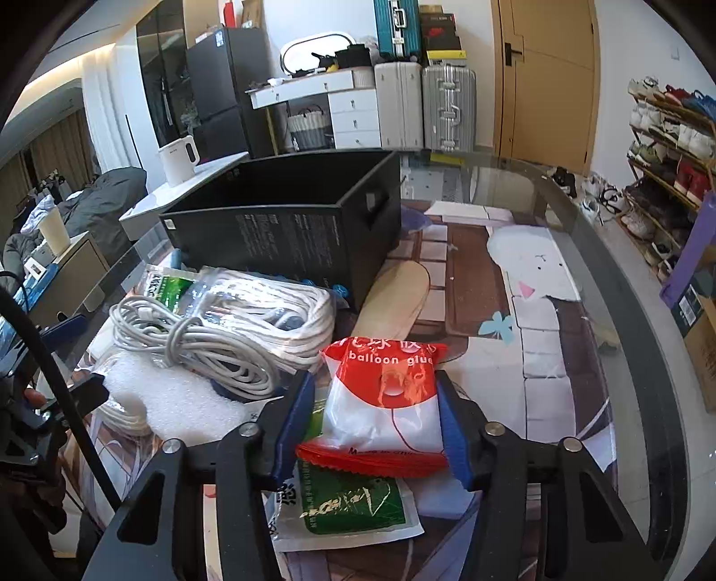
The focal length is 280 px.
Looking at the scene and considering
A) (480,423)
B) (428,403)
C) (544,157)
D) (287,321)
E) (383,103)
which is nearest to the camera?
(480,423)

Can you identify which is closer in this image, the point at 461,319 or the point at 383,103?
the point at 461,319

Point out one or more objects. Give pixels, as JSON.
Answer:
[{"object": "glass table", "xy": [604, 313]}]

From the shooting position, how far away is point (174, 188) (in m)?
0.95

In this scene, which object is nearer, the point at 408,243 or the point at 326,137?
the point at 408,243

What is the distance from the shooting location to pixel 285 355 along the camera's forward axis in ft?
0.42

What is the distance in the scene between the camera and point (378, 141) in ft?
5.46

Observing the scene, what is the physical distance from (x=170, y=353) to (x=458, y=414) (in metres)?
0.14

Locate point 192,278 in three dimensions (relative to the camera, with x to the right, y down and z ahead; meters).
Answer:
(-0.144, -0.025, 0.187)

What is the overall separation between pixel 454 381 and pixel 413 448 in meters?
0.06

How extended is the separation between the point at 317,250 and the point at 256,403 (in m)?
0.09

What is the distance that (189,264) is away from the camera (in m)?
0.20

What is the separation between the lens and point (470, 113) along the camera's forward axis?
1.32 meters

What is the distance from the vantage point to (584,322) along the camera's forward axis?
0.15 m

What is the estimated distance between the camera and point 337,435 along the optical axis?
0.09m

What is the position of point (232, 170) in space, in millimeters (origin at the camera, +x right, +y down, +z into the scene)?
(-147, -147, 235)

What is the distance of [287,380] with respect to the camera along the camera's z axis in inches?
5.13

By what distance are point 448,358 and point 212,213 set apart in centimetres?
17.3
